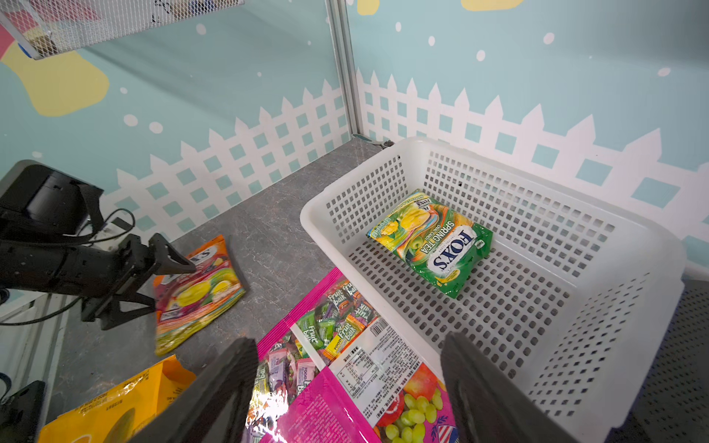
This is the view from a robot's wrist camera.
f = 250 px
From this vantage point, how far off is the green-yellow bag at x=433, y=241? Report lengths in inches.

About 15.3 inches

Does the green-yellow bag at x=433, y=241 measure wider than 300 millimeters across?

No

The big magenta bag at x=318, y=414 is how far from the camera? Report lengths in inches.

About 9.6 inches

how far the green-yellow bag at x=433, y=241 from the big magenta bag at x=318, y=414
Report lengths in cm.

About 26.1 centimeters

